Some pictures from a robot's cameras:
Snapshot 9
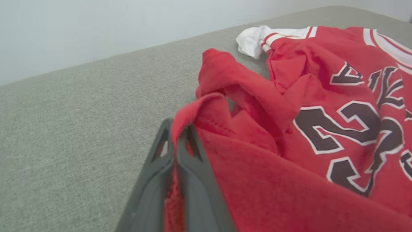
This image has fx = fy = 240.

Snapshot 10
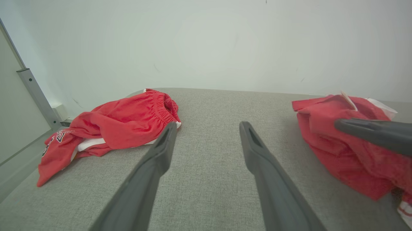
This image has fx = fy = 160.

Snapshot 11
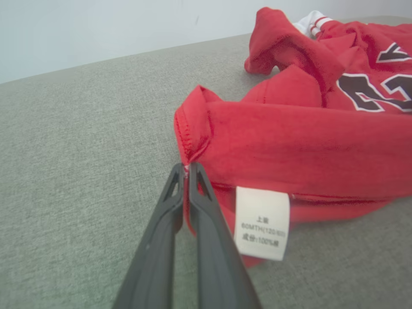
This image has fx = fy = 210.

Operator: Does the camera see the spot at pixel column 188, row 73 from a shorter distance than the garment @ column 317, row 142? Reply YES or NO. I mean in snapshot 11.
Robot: NO
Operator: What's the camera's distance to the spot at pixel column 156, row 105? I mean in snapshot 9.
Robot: Roughly 24.1 centimetres from the viewpoint.
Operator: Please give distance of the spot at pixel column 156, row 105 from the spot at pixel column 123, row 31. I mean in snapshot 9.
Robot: Roughly 33.9 centimetres in a straight line.
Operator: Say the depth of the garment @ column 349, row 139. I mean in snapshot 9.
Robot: The camera is 20.9 centimetres from the garment @ column 349, row 139.
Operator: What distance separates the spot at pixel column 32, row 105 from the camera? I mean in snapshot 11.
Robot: Around 21.0 centimetres.
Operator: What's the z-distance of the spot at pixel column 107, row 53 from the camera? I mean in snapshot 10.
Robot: That's 64.2 centimetres.
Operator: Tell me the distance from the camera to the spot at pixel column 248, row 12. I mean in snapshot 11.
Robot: About 54.1 centimetres.
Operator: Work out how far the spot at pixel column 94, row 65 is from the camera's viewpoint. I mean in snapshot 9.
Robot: 32.5 centimetres.
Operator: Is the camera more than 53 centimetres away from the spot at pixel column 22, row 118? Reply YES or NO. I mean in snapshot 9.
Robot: NO
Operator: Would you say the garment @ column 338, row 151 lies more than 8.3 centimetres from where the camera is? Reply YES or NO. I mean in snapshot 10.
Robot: YES
